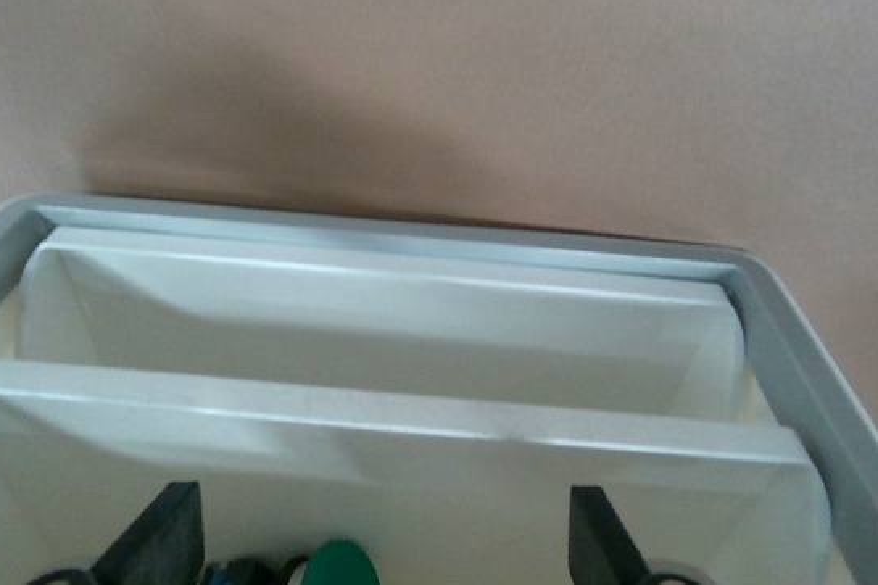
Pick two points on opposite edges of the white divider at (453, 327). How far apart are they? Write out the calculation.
Actual span ≈ 25.3 cm
Edges: (19, 290), (742, 353)
Span in the image = √((742 − 19)² + (353 − 290)²) = 726 px
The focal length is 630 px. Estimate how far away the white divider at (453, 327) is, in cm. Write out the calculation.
Depth = focal length × actual span ÷ span in the image = 630 × 25.3 ÷ 726 = 22.0 cm
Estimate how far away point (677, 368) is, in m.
0.242
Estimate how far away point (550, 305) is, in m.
0.228
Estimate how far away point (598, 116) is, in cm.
20.8
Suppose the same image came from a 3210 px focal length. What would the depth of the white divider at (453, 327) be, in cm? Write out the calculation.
Depth = focal length × actual span ÷ span in the image = 3210 × 25.3 ÷ 726 = 111.9 cm
